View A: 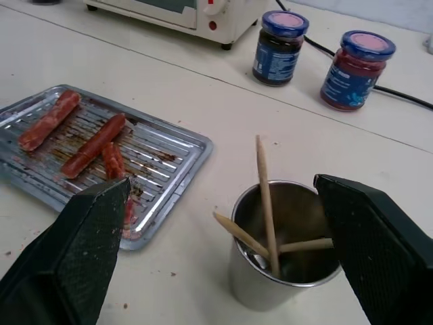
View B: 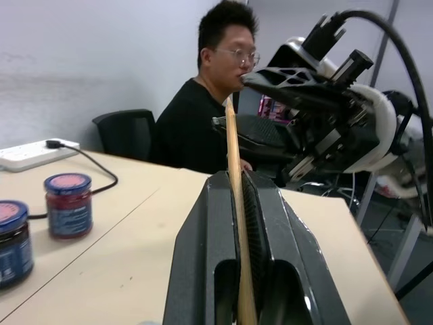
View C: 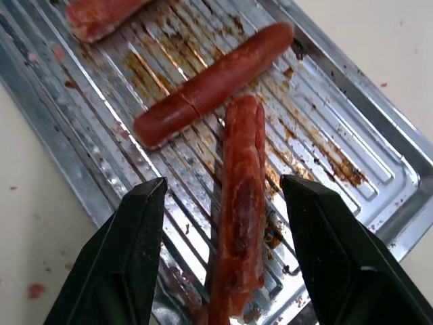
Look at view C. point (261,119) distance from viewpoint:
11.8 cm.
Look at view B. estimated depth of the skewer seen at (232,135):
12.0 cm.
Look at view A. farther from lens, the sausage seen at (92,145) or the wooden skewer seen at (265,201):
The sausage.
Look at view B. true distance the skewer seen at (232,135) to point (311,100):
7.7 cm.
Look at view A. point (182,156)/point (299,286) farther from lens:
Point (182,156).
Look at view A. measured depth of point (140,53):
42.1 cm.
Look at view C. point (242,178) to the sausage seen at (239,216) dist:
1.5 cm.
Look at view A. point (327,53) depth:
44.9 cm.
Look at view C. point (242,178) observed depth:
10.4 cm.
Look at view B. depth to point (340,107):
17.7 cm.
